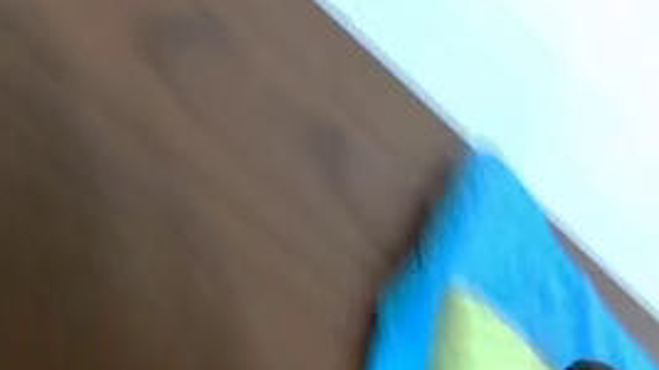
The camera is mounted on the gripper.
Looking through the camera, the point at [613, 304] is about 548 millimeters away.
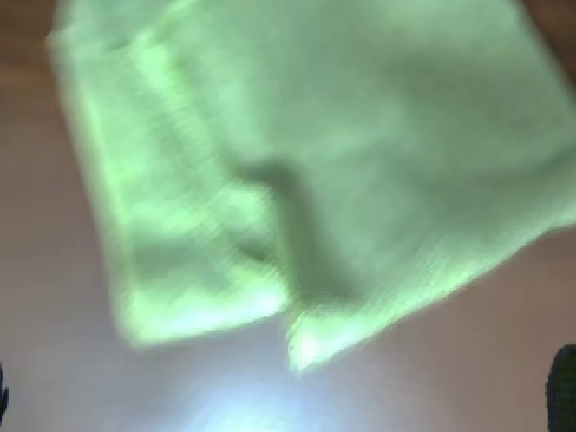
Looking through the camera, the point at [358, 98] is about 211 millimeters away.
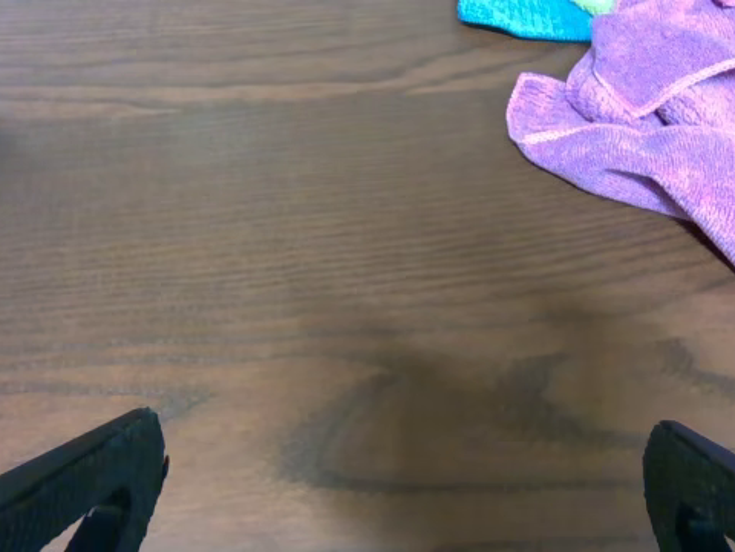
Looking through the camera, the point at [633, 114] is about 262 millimeters away.
